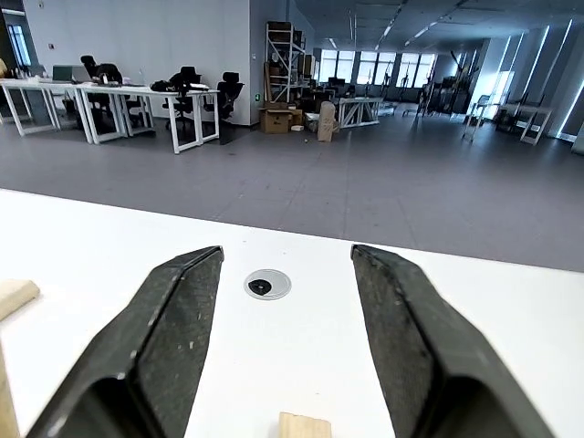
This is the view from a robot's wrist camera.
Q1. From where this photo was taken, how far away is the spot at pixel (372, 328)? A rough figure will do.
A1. 8 centimeters.

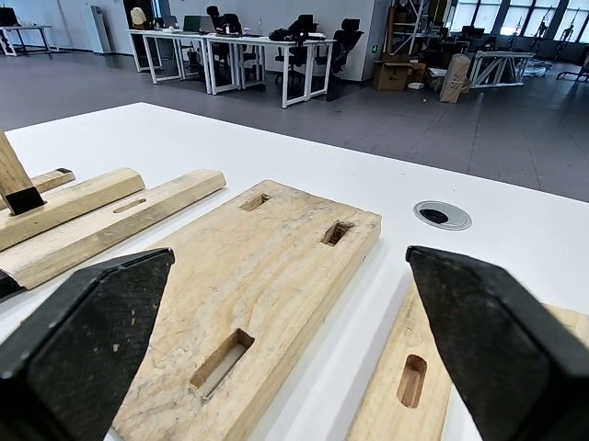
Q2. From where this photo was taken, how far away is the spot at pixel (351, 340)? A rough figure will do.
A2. 18 centimeters.

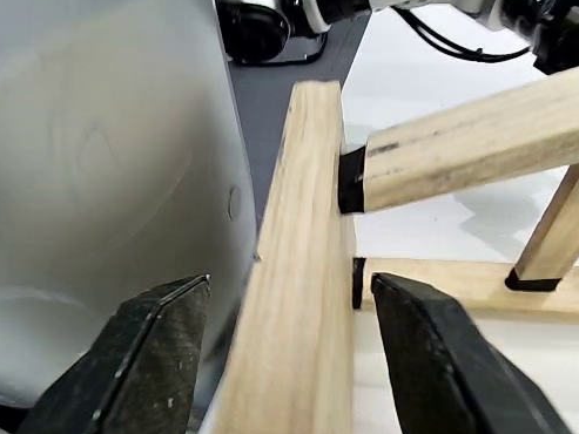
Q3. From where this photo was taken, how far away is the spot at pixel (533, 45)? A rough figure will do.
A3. 26 centimeters.

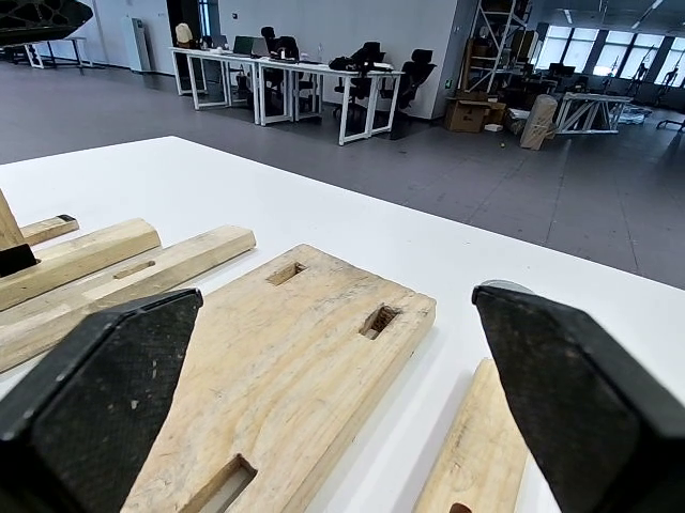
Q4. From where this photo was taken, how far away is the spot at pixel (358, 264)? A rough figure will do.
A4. 33 centimeters.

